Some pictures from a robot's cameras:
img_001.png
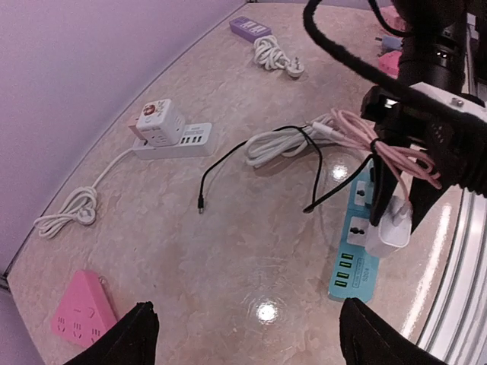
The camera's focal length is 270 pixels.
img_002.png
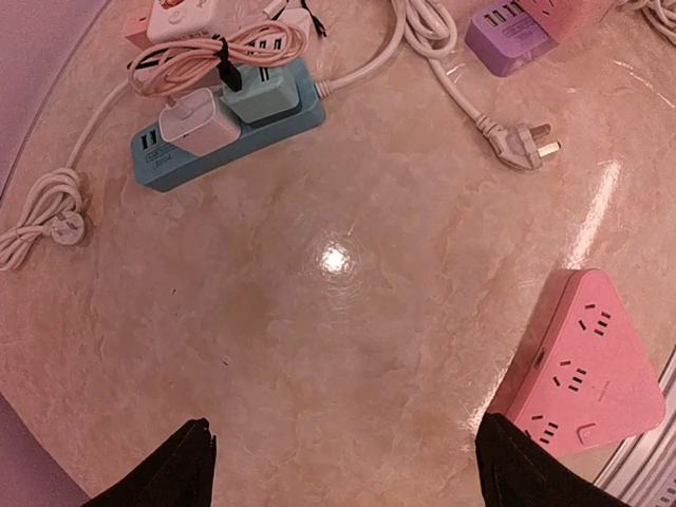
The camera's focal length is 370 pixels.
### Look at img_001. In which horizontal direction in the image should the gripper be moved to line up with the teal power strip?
right

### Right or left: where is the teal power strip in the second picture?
left

